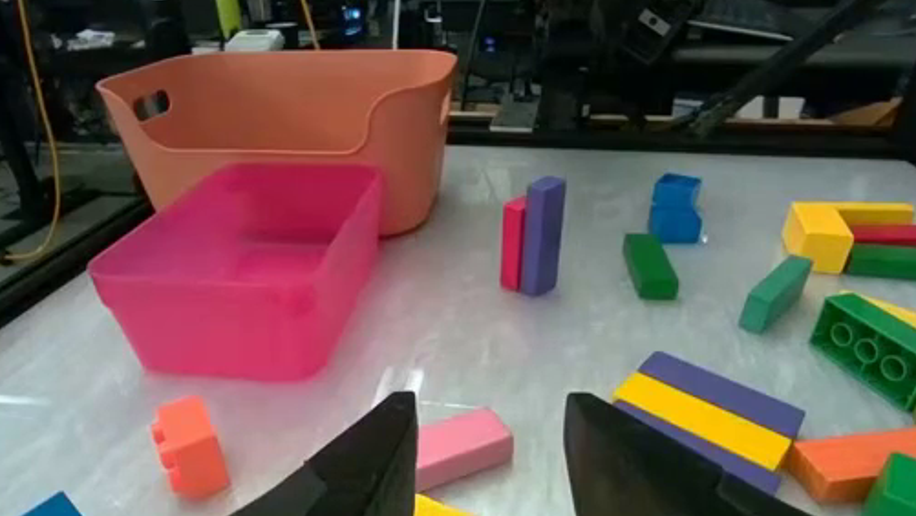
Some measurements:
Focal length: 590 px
Check whether the width of the orange block near column 181, row 430 is under 2 in.
Yes
How long is the orange block near column 181, row 430, as best you can tell? (in inches) Digits only.
1.7
What's the distance from my viewpoint to the orange block near column 181, row 430? (in inches) Digits only.
10.0
Camera distance of the green block near column 904, row 363? (in inches) Digits only.
11.6
